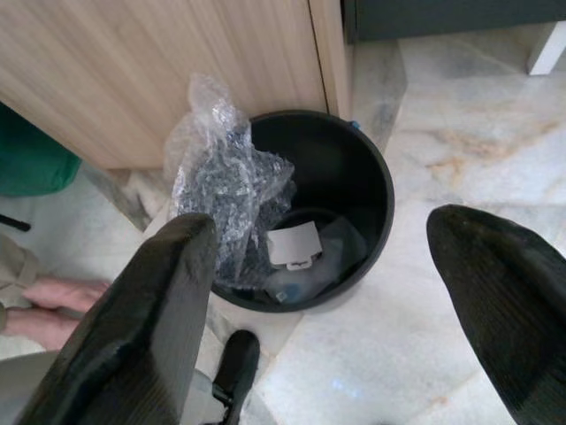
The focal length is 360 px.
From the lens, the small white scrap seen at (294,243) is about 64.6 centimeters away.
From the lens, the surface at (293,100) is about 57.0 centimeters away.
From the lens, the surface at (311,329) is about 65.4 centimeters away.
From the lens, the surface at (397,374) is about 60.2 centimeters away.
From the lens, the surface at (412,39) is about 83.8 centimeters away.
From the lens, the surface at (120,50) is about 50.0 centimeters away.
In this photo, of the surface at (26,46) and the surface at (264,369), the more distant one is the surface at (264,369).
